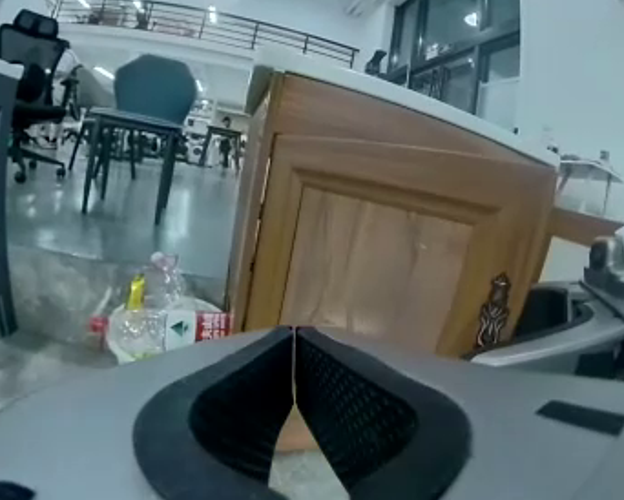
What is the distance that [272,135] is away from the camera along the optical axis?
298 millimetres

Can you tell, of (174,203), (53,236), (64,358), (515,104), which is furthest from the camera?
(515,104)

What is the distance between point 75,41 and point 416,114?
24.479ft

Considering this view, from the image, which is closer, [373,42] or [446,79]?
[446,79]

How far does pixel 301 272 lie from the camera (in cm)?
37.2

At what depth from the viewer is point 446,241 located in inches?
16.23

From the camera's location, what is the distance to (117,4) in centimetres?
376.6

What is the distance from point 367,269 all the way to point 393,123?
20.7 centimetres

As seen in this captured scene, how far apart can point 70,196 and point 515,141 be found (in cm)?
173.5

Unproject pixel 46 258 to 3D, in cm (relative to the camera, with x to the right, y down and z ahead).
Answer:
(-75.4, 6.2, 60.3)

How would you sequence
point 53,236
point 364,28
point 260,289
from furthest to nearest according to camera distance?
point 364,28 > point 53,236 > point 260,289

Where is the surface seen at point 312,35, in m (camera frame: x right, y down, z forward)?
(0.094, -4.962, 5.189)

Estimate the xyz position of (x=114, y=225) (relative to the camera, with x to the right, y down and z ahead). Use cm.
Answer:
(-77.8, -6.9, 93.5)

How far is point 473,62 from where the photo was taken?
305.1 cm

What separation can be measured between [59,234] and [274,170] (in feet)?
2.978

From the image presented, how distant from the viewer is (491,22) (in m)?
2.714

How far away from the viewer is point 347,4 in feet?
16.400

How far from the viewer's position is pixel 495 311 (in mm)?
464

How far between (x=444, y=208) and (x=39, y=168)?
7.972 feet

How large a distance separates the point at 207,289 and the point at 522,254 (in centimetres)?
73.9

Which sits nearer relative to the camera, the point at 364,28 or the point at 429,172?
the point at 429,172

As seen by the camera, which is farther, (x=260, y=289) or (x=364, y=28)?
(x=364, y=28)

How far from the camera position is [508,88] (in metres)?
2.679
